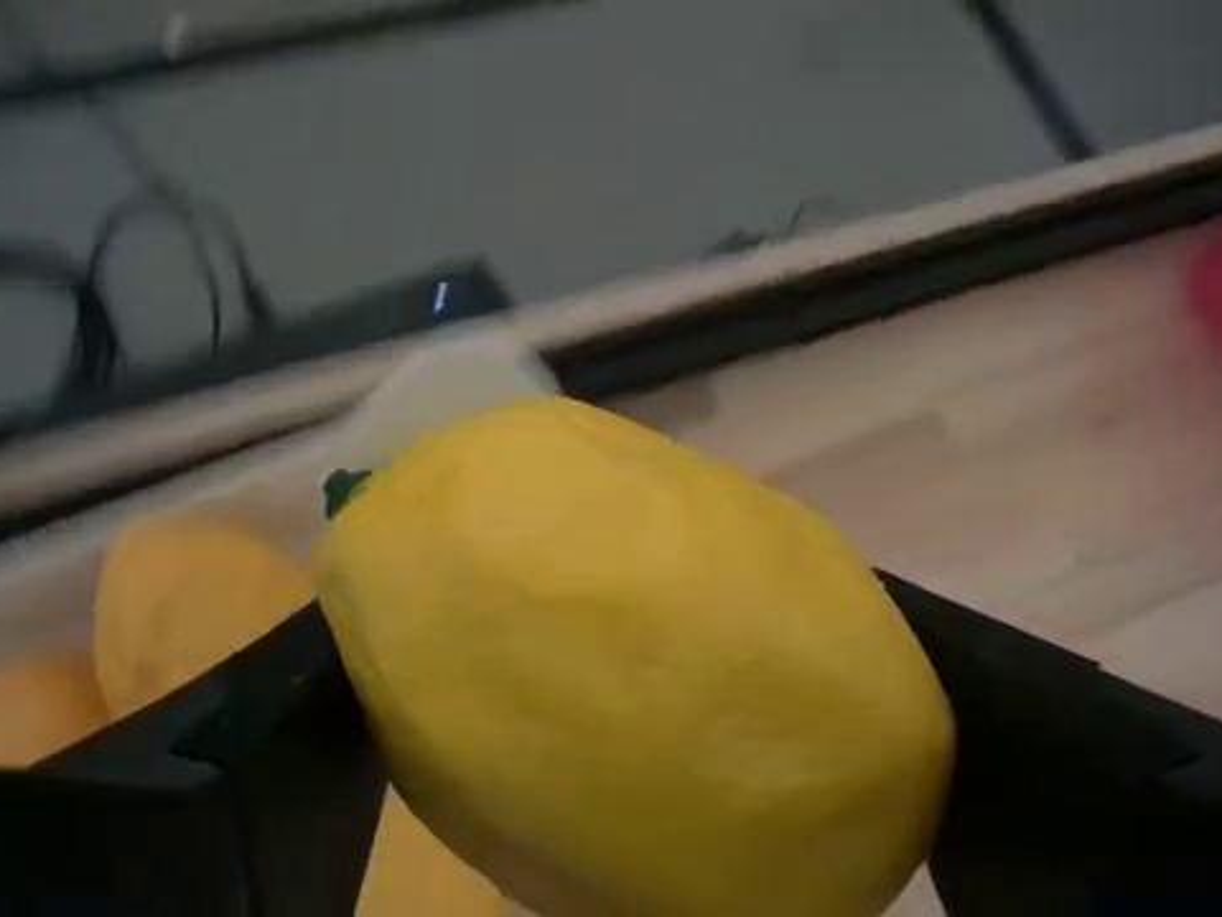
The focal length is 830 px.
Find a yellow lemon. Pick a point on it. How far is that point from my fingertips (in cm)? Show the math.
Where the fingertips would meet: at (637, 611), depth ≈ 11.0 cm
Yellow lemon: at (637, 663), depth ≈ 6.5 cm
Ahead = object depth − fingertip depth = 6.5 − 11.0 = -4.5 cm
Right of the fingertips ≈ -0.4 cm
Down from the fingertips ≈ -0.3 cm
Straight-line distance = √(ahead² + right² + down²) = √((-4.5)² + (-0.4)² + (-0.3)²) = 4.5 cm
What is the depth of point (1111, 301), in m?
0.32
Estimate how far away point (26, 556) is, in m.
0.19
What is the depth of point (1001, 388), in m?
0.30
